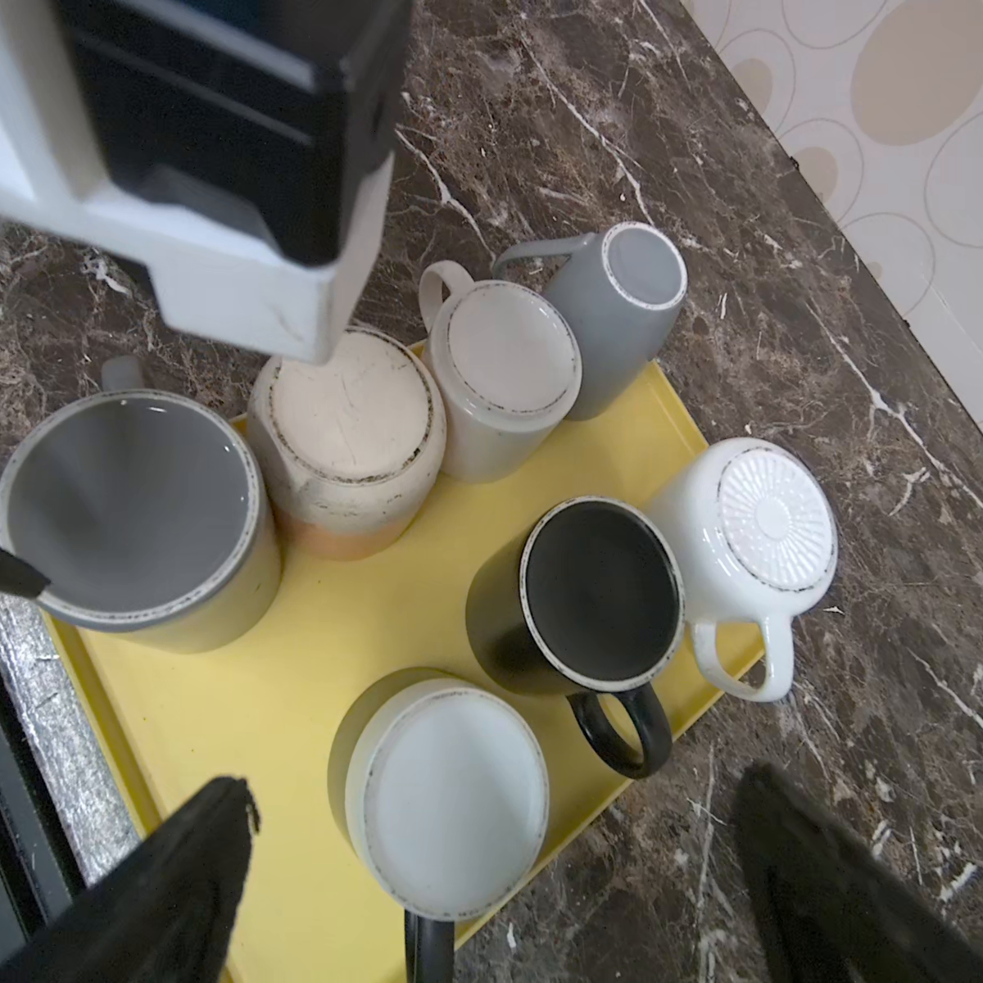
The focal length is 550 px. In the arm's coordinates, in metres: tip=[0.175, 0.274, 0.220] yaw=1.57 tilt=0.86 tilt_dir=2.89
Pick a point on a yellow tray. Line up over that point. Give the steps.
Yellow tray: pixel (241, 711)
Spot straight below the gripper: (400, 753)
Offset right in the picture ≈ -0.065 m
Offset up in the picture ≈ 0.013 m
Picture right, in the arm's axes = (cos(yaw), sin(yaw)) = (cos(1.57), sin(1.57)) = (0.001, 1.000)
Picture up, in the arm's axes = (-sin(yaw), cos(yaw)) = (-1.000, 0.001)
Move = offset right × picture right + offset up × picture up = -0.065 × (0.001, 1.000) + 0.013 × (-1.000, 0.001) = (-0.013, -0.065) m
New position = tip + move = (0.175, 0.274) + (-0.013, -0.065) = (0.162, 0.209) m
Distance to move = √((-0.013)² + (-0.065)²) = 0.066 m
Lined up to begin with (within 0.02 m)? 0.066 ≥ 0.02, so no
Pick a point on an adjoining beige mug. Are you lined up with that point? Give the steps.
Adjoining beige mug: pixel (350, 418)
Spot straight below the gripper: (400, 753)
Offset right in the picture ≈ -0.027 m
Offset up in the picture ≈ 0.120 m
Picture right, in the arm's axes = (cos(yaw), sin(yaw)) = (cos(1.57), sin(1.57)) = (0.001, 1.000)
Picture up, in the arm's axes = (-sin(yaw), cos(yaw)) = (-1.000, 0.001)
Move = offset right × picture right + offset up × picture up = -0.027 × (0.001, 1.000) + 0.120 × (-1.000, 0.001) = (-0.120, -0.027) m
New position = tip + move = (0.175, 0.274) + (-0.120, -0.027) = (0.055, 0.247) m
Distance to move = √((-0.120)² + (-0.027)²) = 0.123 m
Lined up (within 0.02 m)? 0.123 ≥ 0.02, so no
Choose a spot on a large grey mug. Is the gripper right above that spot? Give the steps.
Large grey mug: pixel (131, 506)
Spot straight below the gripper: (400, 753)
Offset right in the picture ≈ -0.093 m
Offset up in the picture ≈ 0.072 m
Picture right, in the arm's axes = (cos(yaw), sin(yaw)) = (cos(1.57), sin(1.57)) = (0.001, 1.000)
Picture up, in the arm's axes = (-sin(yaw), cos(yaw)) = (-1.000, 0.001)
Move = offset right × picture right + offset up × picture up = -0.093 × (0.001, 1.000) + 0.072 × (-1.000, 0.001) = (-0.072, -0.093) m
New position = tip + move = (0.175, 0.274) + (-0.072, -0.093) = (0.103, 0.181) m
Distance to move = √((-0.072)² + (-0.093)²) = 0.118 m
Lined up (within 0.02 m)? 0.118 ≥ 0.02, so no
